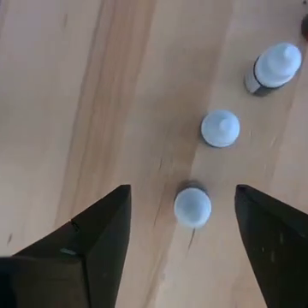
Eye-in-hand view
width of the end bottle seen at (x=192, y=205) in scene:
1.7 centimetres
